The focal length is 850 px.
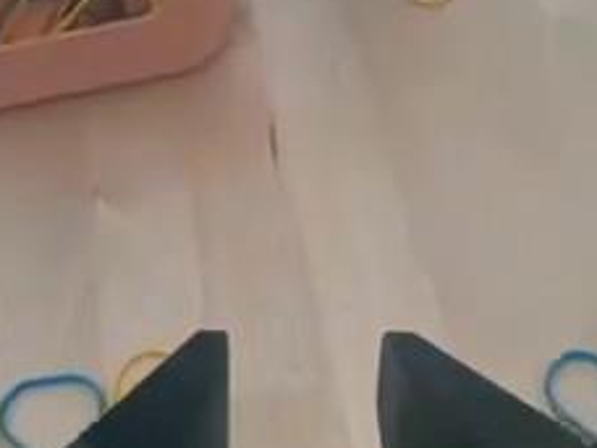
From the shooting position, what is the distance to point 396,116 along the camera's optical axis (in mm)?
409

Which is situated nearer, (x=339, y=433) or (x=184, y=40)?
(x=339, y=433)

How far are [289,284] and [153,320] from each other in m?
0.060

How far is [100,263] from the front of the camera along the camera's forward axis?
1.243 feet

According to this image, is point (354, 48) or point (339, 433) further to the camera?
point (354, 48)

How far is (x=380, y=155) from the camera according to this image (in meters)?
0.397

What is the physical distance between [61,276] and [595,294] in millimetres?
227

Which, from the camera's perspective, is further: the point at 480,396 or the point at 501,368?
the point at 501,368

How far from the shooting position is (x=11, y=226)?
1.297 feet

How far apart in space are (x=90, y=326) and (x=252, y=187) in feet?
0.319

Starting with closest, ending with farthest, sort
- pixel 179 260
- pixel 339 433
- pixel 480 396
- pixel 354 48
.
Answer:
pixel 480 396, pixel 339 433, pixel 179 260, pixel 354 48

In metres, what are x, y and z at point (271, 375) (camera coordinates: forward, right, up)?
(0.341, -0.012, -0.061)

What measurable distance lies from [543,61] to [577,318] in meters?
0.136

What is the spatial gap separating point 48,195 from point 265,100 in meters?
0.116

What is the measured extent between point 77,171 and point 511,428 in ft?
1.175

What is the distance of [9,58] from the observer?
393 millimetres

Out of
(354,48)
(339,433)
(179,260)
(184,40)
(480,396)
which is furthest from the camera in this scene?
(354,48)

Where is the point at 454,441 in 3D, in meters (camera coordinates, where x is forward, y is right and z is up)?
(0.079, 0.014, -0.020)

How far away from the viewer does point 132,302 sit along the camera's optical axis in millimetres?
366

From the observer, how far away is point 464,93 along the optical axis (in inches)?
16.20

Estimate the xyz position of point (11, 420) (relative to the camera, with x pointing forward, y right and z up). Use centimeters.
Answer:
(34.0, -11.9, -8.1)

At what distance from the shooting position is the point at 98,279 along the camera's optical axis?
0.374 m

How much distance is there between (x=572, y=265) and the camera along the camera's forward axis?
0.356 metres
